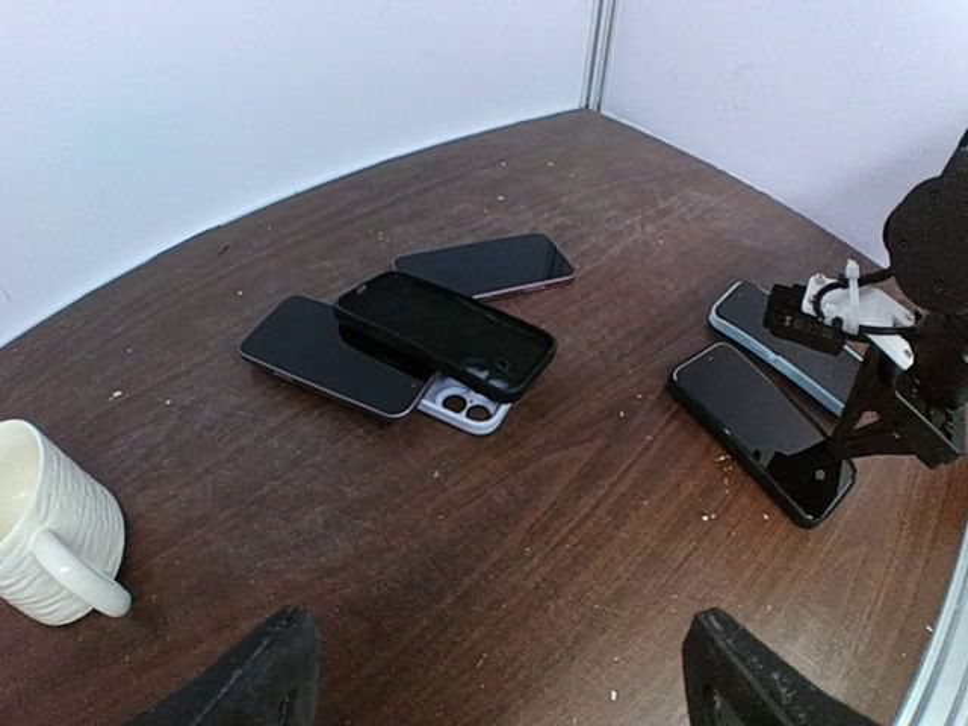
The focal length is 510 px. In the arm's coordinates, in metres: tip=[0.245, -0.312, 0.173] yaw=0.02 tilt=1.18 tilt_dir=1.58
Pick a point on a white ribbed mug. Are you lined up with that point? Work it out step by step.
White ribbed mug: pixel (62, 522)
Spot straight below the gripper: (486, 714)
Error right in the image ~ -0.226 m
Error up in the image ~ 0.049 m
Image right, in the arm's axes = (cos(yaw), sin(yaw)) = (cos(0.02), sin(0.02)) = (1.000, 0.020)
Image up, in the arm's axes = (-sin(yaw), cos(yaw)) = (-0.020, 1.000)
Move = error right * image right + error up * image up = -0.226 * (1.000, 0.020) + 0.049 * (-0.020, 1.000) = (-0.227, 0.044) m
Goal = tip + move = (0.245, -0.312) + (-0.227, 0.044) = (0.018, -0.268) m
Distance to move = sqrt((-0.227)**2 + 0.044**2) = 0.231 m
Lined up (within 0.02 m)? 0.231 >= 0.02, so no
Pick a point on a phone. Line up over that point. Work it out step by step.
Phone: pixel (481, 347)
Spot straight below the gripper: (486, 714)
Error right in the image ~ -0.010 m
Error up in the image ~ 0.223 m
Image right, in the arm's axes = (cos(yaw), sin(yaw)) = (cos(0.02), sin(0.02)) = (1.000, 0.020)
Image up, in the arm's axes = (-sin(yaw), cos(yaw)) = (-0.020, 1.000)
Move = error right * image right + error up * image up = -0.010 * (1.000, 0.020) + 0.223 * (-0.020, 1.000) = (-0.014, 0.223) m
Goal = tip + move = (0.245, -0.312) + (-0.014, 0.223) = (0.231, -0.089) m
Distance to move = sqrt((-0.014)**2 + 0.223**2) = 0.223 m
Lined up to begin with (within 0.02 m)? 0.223 >= 0.02, so no
